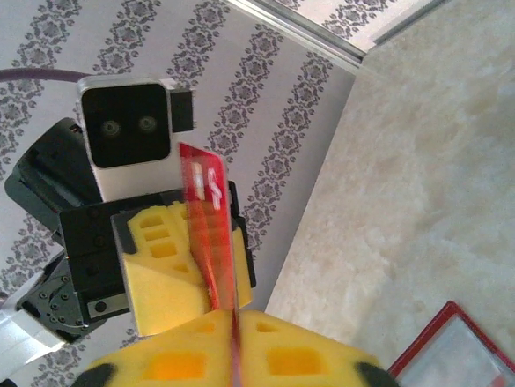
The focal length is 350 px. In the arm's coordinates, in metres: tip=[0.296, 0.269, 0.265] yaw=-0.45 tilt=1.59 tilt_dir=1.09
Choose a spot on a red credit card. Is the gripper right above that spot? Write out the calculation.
Red credit card: at (213, 232)
Where the gripper would land: right of the picture
Gap right in the picture ≈ 0.015 m, ignoring height (the point only appears left of the landing spot because of the viewpoint)
Gap up in the picture ≈ 0.018 m
Picture right, in the arm's axes = (cos(yaw), sin(yaw)) = (cos(-0.45), sin(-0.45)) = (0.900, -0.435)
Picture up, in the arm's axes = (-sin(yaw), cos(yaw)) = (0.435, 0.900)
Move = gap right × picture right + gap up × picture up = 0.015 × (0.900, -0.435) + 0.018 × (0.435, 0.900) = (0.021, 0.010) m
New position = tip + move = (0.296, 0.269) + (0.021, 0.010) = (0.317, 0.279) m
Length of the move = √(0.021² + 0.010²) = 0.023 m
Lined up (within 0.02 m)? 0.023 ≥ 0.02, so no
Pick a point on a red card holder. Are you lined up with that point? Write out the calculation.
Red card holder: at (461, 364)
Where the gripper would land: right of the picture
Gap right in the picture ≈ -0.074 m
Gap up in the picture ≈ 0.137 m
Picture right, in the arm's axes = (cos(yaw), sin(yaw)) = (cos(-0.45), sin(-0.45)) = (0.900, -0.435)
Picture up, in the arm's axes = (-sin(yaw), cos(yaw)) = (0.435, 0.900)
Move = gap right × picture right + gap up × picture up = -0.074 × (0.900, -0.435) + 0.137 × (0.435, 0.900) = (-0.007, 0.155) m
New position = tip + move = (0.296, 0.269) + (-0.007, 0.155) = (0.289, 0.424) m
Length of the move = √((-0.007)² + 0.155²) = 0.155 m
Lined up (within 0.02 m)? 0.155 ≥ 0.02, so no
